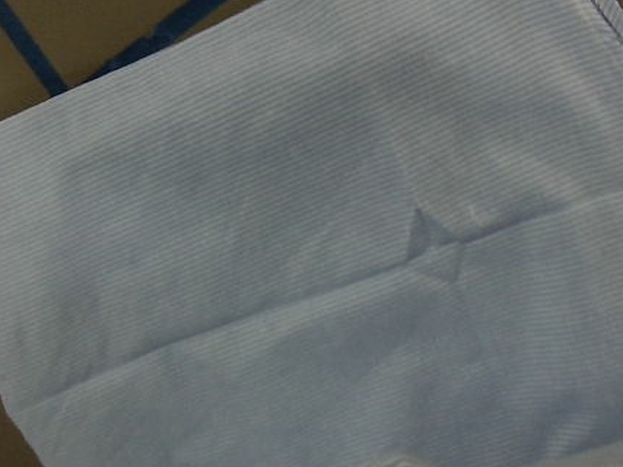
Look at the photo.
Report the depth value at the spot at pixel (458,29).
About 26.3 cm from the camera.
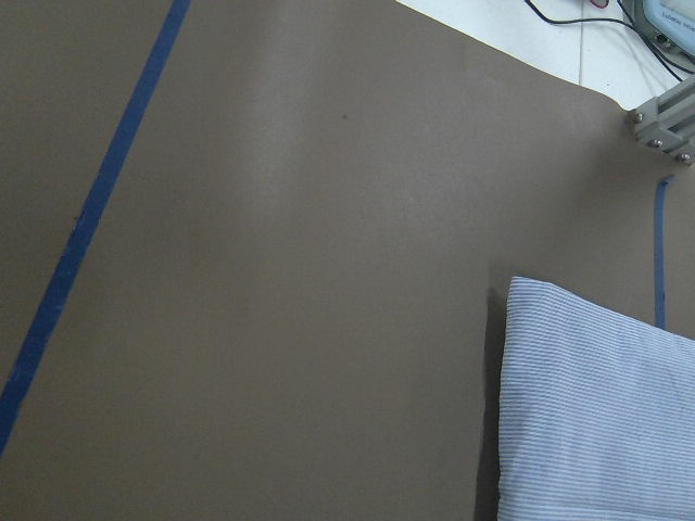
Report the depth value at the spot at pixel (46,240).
About 25.4 cm from the camera.
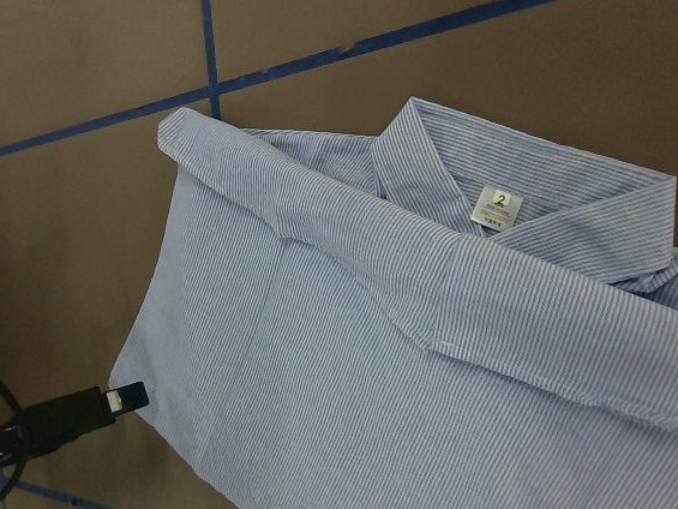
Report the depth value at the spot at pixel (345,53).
About 39.2 cm from the camera.
